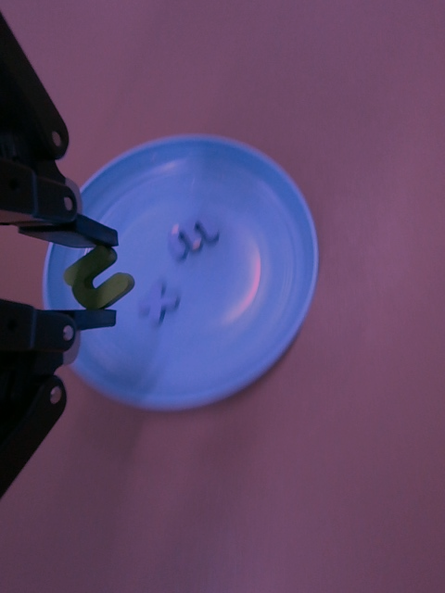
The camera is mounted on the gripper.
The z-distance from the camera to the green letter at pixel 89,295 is 15 centimeters.
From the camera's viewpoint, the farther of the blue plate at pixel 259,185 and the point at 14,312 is the blue plate at pixel 259,185.
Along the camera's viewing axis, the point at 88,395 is 26 centimeters out.
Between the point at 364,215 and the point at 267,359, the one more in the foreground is the point at 267,359.
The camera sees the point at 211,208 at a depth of 28 centimeters.
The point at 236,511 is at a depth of 23 centimeters.
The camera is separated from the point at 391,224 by 25 centimeters.
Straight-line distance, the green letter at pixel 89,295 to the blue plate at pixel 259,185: 16 centimeters.
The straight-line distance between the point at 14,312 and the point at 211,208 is 21 centimeters.
